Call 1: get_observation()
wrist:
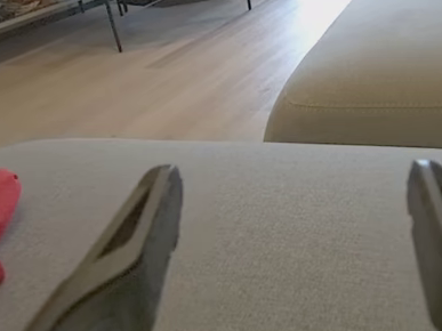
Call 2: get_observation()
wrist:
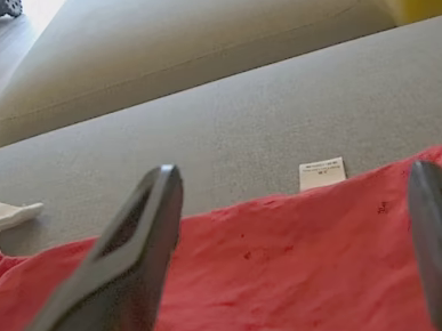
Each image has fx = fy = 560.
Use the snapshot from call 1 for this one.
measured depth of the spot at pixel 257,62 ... 1.94 metres
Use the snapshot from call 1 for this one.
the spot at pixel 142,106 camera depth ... 1.73 metres
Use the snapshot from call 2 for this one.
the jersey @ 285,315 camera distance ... 0.25 metres
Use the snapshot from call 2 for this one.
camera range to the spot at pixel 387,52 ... 0.45 metres
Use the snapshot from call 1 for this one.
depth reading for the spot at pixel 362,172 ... 0.41 metres
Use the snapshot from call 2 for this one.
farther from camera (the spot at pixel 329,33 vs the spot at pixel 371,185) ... the spot at pixel 329,33
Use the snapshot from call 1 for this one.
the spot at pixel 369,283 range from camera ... 0.29 metres
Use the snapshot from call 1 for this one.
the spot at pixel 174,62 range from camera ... 2.11 metres
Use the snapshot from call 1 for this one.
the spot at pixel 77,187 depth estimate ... 0.48 metres
